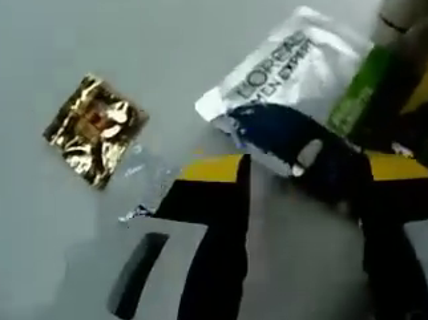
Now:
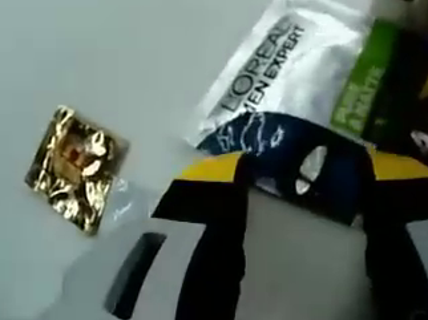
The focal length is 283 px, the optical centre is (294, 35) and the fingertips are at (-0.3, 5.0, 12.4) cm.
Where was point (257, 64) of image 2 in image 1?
[271, 64]
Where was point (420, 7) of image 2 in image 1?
[411, 39]
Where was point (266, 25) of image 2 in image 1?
[282, 35]
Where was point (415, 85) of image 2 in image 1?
[397, 104]
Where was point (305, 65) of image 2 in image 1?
[311, 73]
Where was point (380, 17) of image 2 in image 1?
[378, 43]
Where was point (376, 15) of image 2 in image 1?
[375, 41]
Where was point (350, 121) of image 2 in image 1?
[342, 125]
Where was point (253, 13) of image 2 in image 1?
[272, 23]
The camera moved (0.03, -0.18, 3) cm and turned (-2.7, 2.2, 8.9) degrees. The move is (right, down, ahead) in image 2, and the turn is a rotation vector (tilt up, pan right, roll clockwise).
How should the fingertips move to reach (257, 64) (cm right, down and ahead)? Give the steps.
In image 1: (271, 64)
Lens distortion: small
Without the rotation = (271, 64) rotated by (2.7, -2.2, -8.9) degrees = (264, 55)
Disparity in y = 55 - 64 = -9 px, too small to triangulate
Depth ≈ 15.5 cm
Right of the camera = (x - centre x) * depth / focal length = (257 - 294) * 15.5 / 283 = -2.0 cm
Down from the camera = (y - centre y) * depth / focal length = (64 - 35) * 15.5 / 283 = 1.6 cm
Offset = (right, down, depth) - fingertips = (-2.0, 1.6, 15.5) - (-0.3, 5.0, 12.4) = (-1.7, -3.4, 3.1) cm
Between the fingers? no
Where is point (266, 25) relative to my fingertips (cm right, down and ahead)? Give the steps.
In image 1: (282, 35)
Lens distortion: small
Without the rotation = (282, 35) rotated by (2.7, -2.2, -8.9) degrees = (270, 24)
Disparity in x = 270 - 266 = 4 px, too small to triangulate
Depth ≈ 17.3 cm
Right of the camera = (x - centre x) * depth / focal length = (266 - 294) * 17.3 / 283 = -1.7 cm
Down from the camera = (y - centre y) * depth / focal length = (25 - 35) * 17.3 / 283 = -0.6 cm
Offset = (right, down, depth) - fingertips = (-1.7, -0.6, 17.3) - (-0.3, 5.0, 12.4) = (-1.4, -5.6, 4.9) cm
Between the fingers? no
